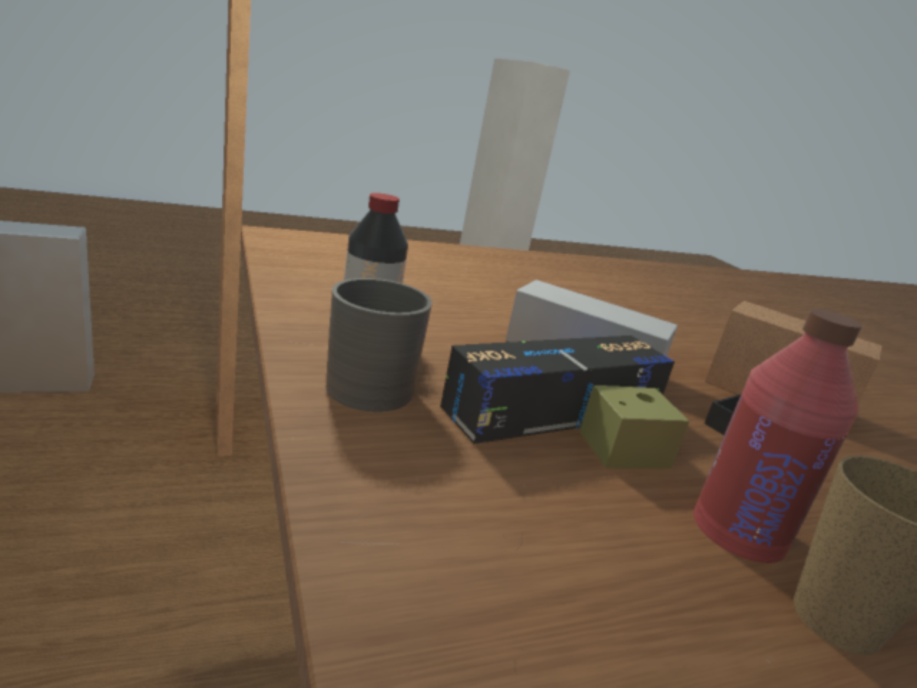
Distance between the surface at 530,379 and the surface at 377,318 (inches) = 5.2
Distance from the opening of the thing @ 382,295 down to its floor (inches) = 3.4
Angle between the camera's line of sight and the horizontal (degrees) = 23
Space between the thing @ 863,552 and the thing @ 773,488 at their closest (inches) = 0.5
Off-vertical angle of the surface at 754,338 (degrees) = 0
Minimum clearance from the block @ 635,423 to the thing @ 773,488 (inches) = 1.6
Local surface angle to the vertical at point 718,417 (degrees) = 0
